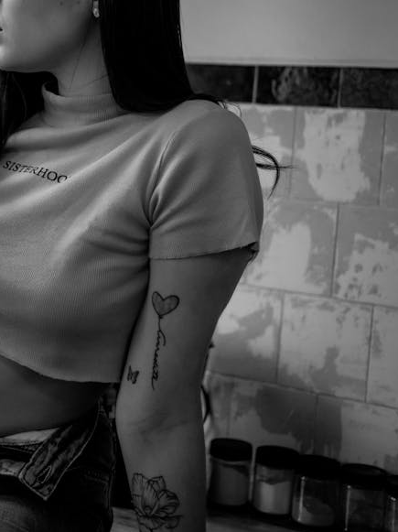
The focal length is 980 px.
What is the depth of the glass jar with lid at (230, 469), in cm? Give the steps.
Edges: (230, 438), (230, 509)
Physical size ≈ 13.9 cm
Size in the image = 509 − 438 = 71 px
Depth = focal length × physical size / size in the image = 980 × 13.9 / 71 = 191.9 cm
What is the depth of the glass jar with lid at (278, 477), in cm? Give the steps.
Edges: (278, 445), (268, 516)
Physical size ≈ 13.7 cm
Size in the image = √((278 − 268)² + (516 − 445)²) = 72 px
Depth = focal length × physical size / size in the image = 980 × 13.7 / 72 = 186.5 cm
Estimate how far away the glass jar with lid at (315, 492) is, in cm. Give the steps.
Edges: (319, 455), (313, 529)
Physical size ≈ 13.7 cm
Size in the image = √((319 − 313)² + (529 − 455)²) = 74 px
Depth = focal length × physical size / size in the image = 980 × 13.7 / 74 = 181.4 cm
